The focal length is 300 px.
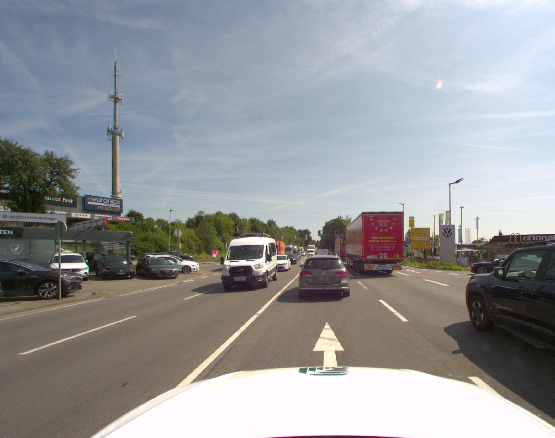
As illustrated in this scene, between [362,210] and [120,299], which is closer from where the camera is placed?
[120,299]

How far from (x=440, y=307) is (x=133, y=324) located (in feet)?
25.0

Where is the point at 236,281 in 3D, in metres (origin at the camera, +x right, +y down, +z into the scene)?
(-1.78, 2.81, 13.91)

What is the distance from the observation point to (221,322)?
22.9 feet

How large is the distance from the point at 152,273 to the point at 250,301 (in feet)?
44.3

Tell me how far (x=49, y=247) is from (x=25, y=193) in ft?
99.5

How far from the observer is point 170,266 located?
22240mm

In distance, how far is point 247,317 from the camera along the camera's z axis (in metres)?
7.24

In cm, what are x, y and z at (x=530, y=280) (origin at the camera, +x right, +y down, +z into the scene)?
(369, 86, 390)

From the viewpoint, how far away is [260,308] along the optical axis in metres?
8.28

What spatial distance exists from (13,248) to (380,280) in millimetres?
23773

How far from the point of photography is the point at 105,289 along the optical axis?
648 inches

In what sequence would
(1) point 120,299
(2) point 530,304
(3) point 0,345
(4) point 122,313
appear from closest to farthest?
(2) point 530,304 → (3) point 0,345 → (4) point 122,313 → (1) point 120,299

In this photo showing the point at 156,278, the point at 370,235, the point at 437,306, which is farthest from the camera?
the point at 156,278

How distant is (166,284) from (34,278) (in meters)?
7.02

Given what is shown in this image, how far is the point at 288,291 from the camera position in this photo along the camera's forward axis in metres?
12.0

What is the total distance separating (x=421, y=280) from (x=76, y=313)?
14.3 meters

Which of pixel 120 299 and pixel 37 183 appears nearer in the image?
pixel 120 299

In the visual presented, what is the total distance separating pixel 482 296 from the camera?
5.07m

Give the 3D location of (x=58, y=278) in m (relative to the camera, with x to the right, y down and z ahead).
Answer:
(-8.19, 2.30, 12.66)

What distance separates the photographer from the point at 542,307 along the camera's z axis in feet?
11.6

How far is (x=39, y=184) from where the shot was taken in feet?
156
